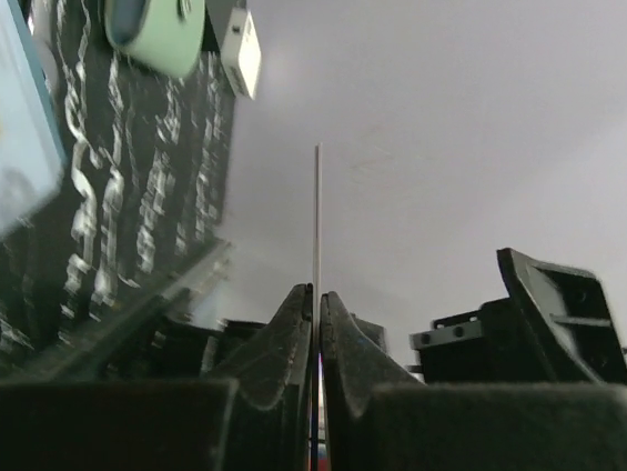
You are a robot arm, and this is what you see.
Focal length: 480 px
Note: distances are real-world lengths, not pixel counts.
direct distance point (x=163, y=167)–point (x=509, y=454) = 45 centimetres
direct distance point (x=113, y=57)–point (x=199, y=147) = 22 centimetres
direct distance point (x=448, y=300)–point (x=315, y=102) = 36 centimetres
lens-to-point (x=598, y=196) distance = 67 centimetres
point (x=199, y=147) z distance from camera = 55 centimetres
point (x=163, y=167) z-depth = 45 centimetres
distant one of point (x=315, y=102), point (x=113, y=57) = Point (x=315, y=102)
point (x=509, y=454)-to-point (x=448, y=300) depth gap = 71 centimetres
